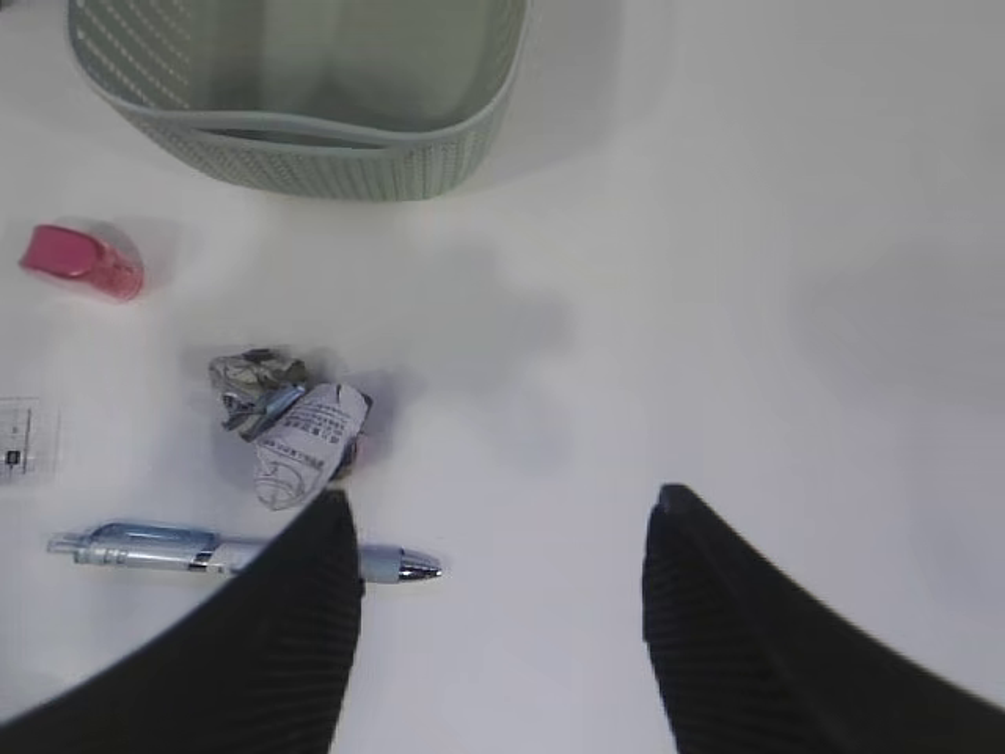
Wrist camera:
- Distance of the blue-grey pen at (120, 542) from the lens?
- roughly 29.6 cm
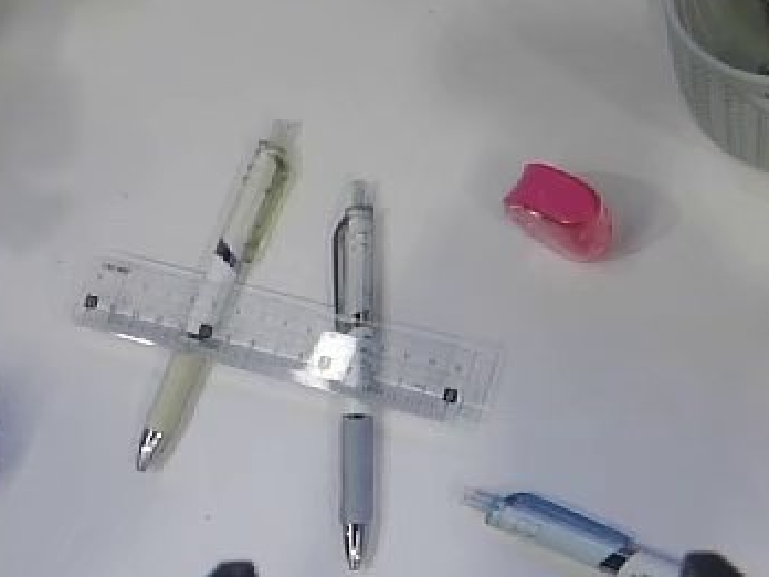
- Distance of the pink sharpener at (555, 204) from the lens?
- roughly 37.8 cm
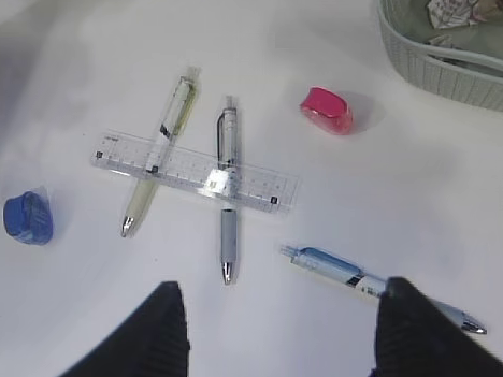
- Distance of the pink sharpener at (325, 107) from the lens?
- roughly 37.8 cm
